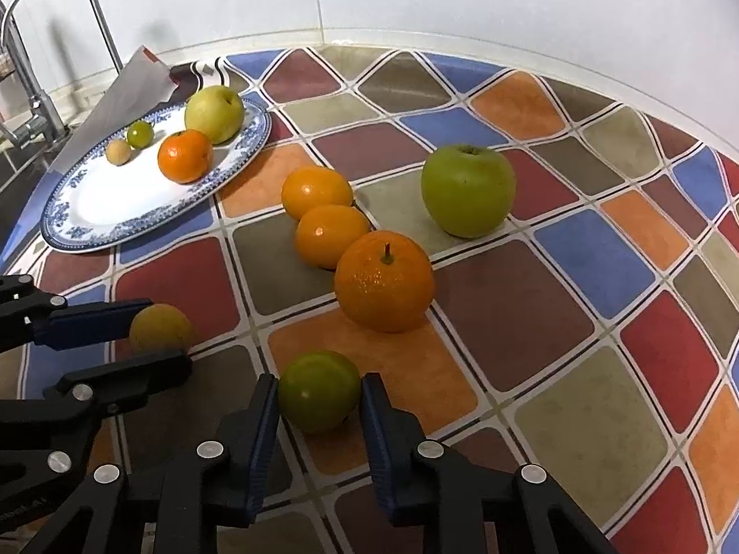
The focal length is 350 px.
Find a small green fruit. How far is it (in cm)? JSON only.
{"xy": [319, 390], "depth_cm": 10.9}
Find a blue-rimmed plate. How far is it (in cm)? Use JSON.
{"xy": [85, 233], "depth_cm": 20.9}
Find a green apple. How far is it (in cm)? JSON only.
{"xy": [467, 191], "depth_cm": 14.7}
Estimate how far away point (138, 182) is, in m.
0.252
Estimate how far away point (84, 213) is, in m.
0.238
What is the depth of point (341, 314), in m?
0.156
